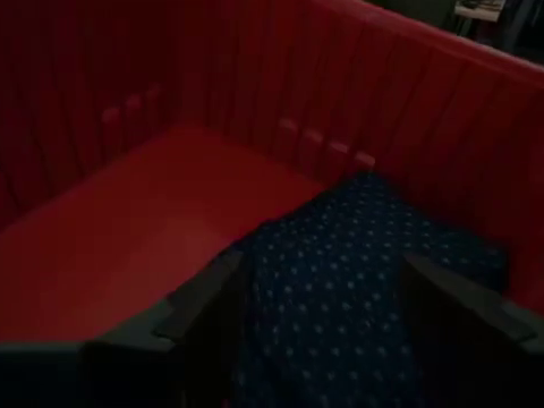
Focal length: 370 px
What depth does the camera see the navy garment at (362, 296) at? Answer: 10.1 inches
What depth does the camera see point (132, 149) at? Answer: 15.4 inches
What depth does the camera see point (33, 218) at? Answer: 12.4 inches
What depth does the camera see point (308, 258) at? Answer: 10.9 inches
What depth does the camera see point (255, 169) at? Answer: 15.9 inches
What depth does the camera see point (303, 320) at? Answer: 9.7 inches
